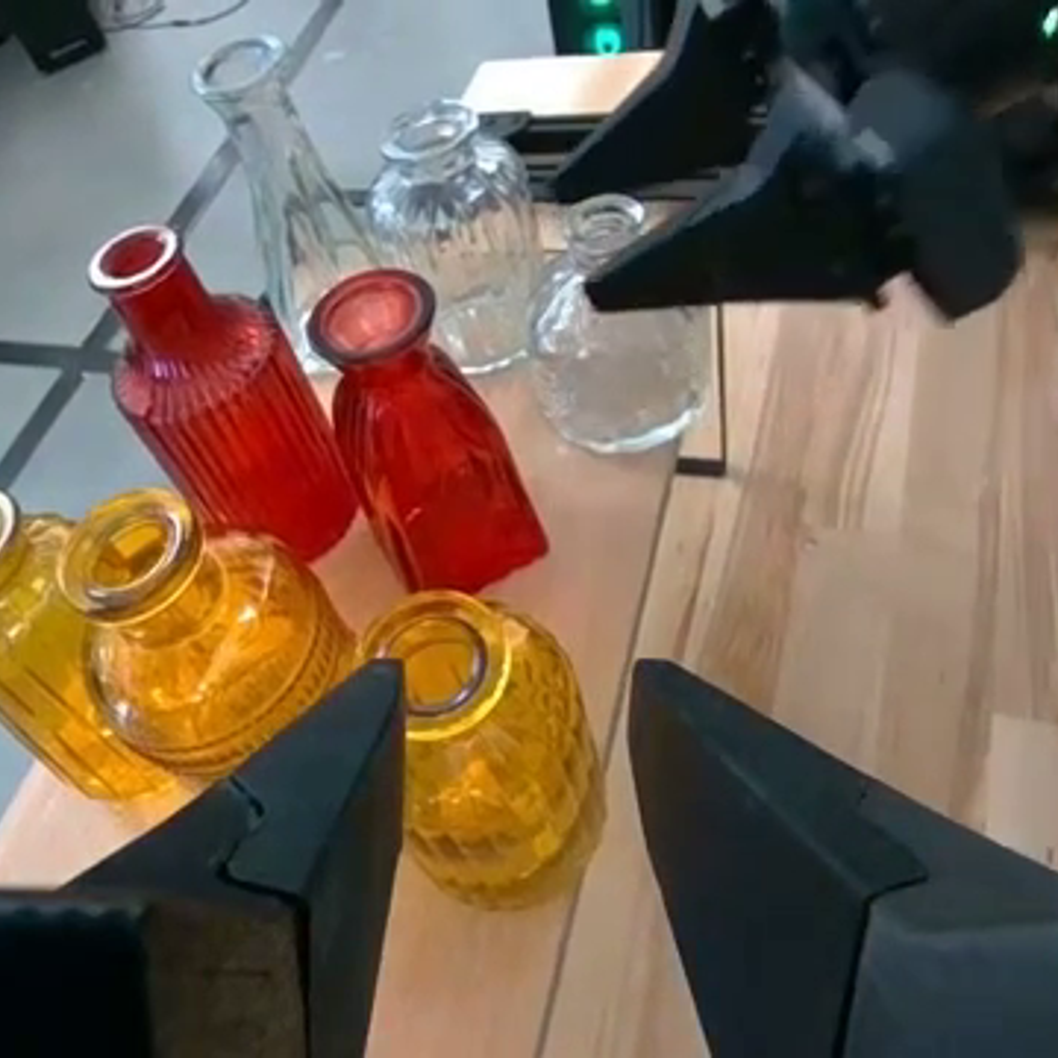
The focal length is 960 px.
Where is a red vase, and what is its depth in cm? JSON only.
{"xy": [213, 392], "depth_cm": 29.4}
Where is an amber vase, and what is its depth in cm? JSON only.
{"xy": [506, 806], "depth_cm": 21.3}
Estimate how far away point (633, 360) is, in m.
0.34
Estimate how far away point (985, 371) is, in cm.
51.1
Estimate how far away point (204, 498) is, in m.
0.32
